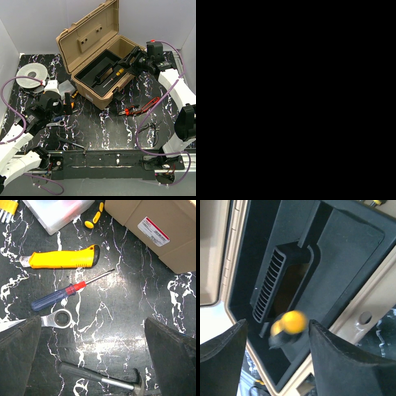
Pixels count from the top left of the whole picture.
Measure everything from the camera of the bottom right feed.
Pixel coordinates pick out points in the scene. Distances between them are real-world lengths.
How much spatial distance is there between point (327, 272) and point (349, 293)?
2.92 inches

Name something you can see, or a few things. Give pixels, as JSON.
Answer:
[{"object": "screwdriver", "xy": [288, 325]}]

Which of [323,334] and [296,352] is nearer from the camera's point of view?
[323,334]

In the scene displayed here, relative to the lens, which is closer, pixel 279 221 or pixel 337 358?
pixel 337 358

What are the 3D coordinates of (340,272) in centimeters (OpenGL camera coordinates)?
(4.9, 3.0, -21.5)

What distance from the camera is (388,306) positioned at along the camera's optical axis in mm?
140

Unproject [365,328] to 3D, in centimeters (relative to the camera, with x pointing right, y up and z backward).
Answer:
(5.7, -2.6, -15.6)

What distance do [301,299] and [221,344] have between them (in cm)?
18.9

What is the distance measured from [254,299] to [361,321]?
26.1 centimetres

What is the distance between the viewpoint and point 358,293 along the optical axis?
0.15 meters

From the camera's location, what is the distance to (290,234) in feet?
0.87

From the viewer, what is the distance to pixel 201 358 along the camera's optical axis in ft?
0.21

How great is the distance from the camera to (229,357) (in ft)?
0.30

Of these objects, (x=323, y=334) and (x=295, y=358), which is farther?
(x=295, y=358)

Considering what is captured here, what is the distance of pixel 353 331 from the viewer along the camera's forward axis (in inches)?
6.44

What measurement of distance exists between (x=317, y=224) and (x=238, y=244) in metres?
0.14

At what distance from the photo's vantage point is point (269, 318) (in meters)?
0.28

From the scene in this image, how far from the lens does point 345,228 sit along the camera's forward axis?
201 mm
